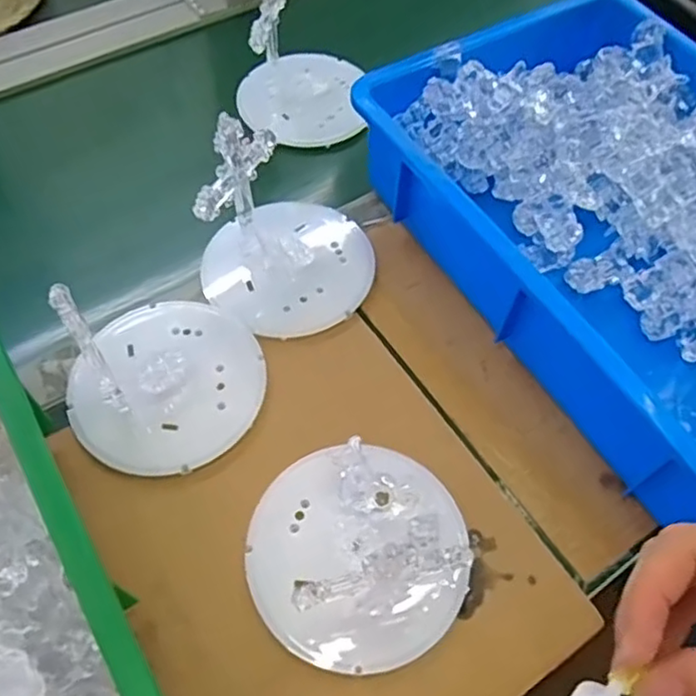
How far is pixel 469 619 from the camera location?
0.372 meters

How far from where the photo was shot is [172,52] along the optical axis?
0.947m

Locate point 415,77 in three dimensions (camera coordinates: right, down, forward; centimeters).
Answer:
(5.3, -21.0, 50.1)

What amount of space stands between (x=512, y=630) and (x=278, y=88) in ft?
1.637

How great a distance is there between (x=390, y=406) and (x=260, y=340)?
10.4 cm

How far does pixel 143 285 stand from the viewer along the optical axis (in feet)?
3.545

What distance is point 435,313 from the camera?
0.481 m

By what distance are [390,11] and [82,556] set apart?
105.7 centimetres

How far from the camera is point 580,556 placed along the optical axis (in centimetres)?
39.3

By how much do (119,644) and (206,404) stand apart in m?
0.177

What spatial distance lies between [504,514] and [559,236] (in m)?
0.215

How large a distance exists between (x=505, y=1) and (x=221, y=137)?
34.32 inches

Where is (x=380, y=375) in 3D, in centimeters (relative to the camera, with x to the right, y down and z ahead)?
(2.2, 1.9, 45.1)

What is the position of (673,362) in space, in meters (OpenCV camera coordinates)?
(0.233, 0.010, 0.462)

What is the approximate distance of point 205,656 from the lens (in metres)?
0.364

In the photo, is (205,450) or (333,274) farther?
(333,274)

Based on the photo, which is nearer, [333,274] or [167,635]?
[167,635]

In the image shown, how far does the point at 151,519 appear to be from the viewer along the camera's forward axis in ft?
1.301

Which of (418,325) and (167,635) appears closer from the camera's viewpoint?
(167,635)

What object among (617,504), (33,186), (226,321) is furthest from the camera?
(33,186)

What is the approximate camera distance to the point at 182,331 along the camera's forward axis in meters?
0.461

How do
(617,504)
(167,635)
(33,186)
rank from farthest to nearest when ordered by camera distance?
(33,186), (617,504), (167,635)

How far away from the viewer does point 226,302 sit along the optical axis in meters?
0.475
